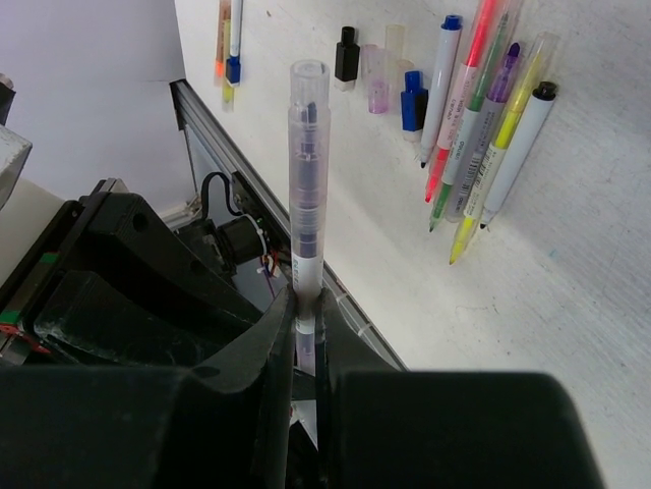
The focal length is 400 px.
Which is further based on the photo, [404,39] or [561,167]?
[404,39]

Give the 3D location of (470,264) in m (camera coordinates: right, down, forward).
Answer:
(0.096, 0.009, 0.264)

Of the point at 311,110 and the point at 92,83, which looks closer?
the point at 311,110

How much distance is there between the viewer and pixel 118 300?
0.139 metres

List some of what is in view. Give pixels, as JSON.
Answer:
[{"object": "clear cap", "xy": [308, 82]}]

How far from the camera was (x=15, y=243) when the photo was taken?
0.134 metres

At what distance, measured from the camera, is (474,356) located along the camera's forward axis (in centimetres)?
29.9

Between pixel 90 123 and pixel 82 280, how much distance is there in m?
0.630

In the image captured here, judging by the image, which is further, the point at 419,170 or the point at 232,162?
the point at 232,162

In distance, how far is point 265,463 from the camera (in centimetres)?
7.9

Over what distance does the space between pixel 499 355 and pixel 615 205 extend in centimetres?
13.7

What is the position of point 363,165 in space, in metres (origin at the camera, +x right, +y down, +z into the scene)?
(0.030, -0.068, 0.321)

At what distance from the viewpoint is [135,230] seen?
15.3 cm

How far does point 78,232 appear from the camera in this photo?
0.141 m

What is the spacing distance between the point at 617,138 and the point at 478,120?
0.063 m

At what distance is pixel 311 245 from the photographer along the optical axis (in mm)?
118

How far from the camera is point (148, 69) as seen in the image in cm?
62.8

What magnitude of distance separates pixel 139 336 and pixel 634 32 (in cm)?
21.3
